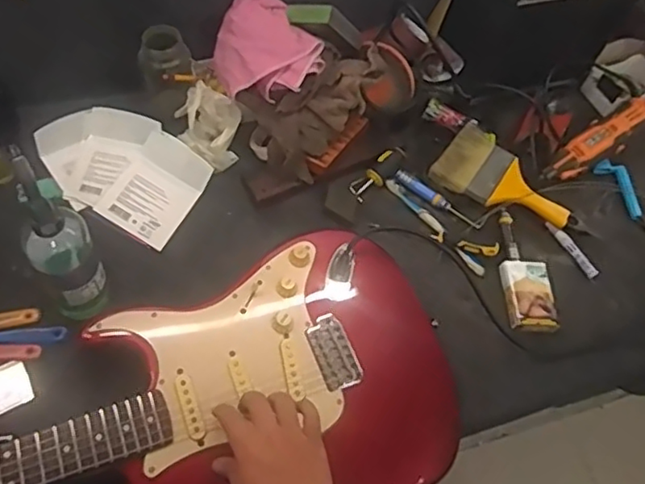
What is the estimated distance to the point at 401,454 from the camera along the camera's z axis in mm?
681

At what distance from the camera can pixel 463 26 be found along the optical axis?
886mm

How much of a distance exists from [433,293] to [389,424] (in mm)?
195

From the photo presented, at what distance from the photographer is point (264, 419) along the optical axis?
23.63 inches

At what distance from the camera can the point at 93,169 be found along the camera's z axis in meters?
0.790

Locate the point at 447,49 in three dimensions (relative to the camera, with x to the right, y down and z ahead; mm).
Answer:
(190, -294, 914)

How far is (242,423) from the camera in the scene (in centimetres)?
59.8

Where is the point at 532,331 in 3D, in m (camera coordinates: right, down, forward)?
(0.263, 0.110, 0.794)

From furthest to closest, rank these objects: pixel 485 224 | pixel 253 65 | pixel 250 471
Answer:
pixel 485 224 > pixel 253 65 > pixel 250 471

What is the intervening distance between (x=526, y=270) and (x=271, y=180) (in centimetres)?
36.1

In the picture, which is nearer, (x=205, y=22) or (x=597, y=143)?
(x=205, y=22)

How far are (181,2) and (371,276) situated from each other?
0.432 m

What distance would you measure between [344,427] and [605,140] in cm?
57.5

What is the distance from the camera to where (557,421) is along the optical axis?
1499mm

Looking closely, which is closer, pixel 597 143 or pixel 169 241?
pixel 169 241

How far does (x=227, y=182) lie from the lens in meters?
0.838

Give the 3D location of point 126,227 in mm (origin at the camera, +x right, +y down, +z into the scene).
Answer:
(-251, -20, 762)

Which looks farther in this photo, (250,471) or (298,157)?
(298,157)

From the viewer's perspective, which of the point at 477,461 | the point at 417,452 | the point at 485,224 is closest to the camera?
the point at 417,452

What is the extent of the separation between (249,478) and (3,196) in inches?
19.47

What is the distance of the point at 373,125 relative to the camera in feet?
3.157

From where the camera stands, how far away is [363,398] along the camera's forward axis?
0.696m

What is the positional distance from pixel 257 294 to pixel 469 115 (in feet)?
1.518
